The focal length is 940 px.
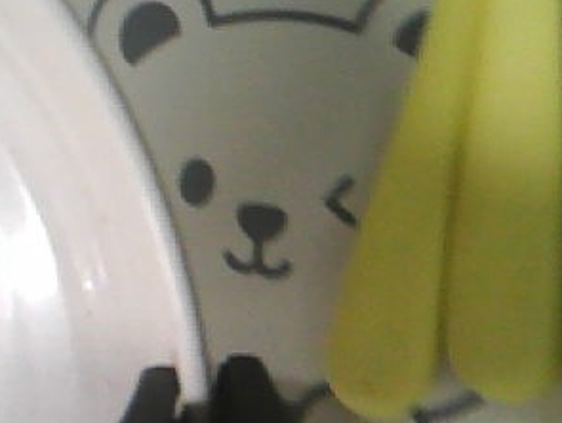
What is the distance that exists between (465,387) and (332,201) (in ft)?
0.156

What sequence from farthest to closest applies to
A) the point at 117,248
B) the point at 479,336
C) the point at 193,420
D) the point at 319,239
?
the point at 319,239 → the point at 479,336 → the point at 117,248 → the point at 193,420

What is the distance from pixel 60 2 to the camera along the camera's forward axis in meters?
0.129

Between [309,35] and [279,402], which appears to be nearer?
[279,402]

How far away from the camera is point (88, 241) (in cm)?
13.3

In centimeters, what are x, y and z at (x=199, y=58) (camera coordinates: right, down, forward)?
(-1.9, -3.7, 22.1)

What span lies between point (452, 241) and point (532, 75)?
0.036 metres

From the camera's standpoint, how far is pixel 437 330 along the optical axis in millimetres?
194

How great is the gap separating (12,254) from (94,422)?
28 mm

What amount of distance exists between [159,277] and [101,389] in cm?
2.3

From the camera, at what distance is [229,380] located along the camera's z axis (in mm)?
108

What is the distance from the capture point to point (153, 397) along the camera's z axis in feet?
0.335

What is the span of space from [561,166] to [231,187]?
7.2 cm

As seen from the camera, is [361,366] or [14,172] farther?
[361,366]

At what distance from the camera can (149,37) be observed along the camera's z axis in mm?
226

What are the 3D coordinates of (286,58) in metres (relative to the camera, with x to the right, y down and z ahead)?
(0.001, -0.035, 0.214)

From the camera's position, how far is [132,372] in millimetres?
133

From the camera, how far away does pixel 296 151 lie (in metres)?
0.212

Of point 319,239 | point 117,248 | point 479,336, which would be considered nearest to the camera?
point 117,248

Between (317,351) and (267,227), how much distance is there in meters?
0.029

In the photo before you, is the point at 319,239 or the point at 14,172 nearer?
the point at 14,172

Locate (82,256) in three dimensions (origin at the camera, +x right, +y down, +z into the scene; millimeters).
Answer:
(-29, 7, 134)

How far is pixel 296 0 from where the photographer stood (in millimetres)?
214
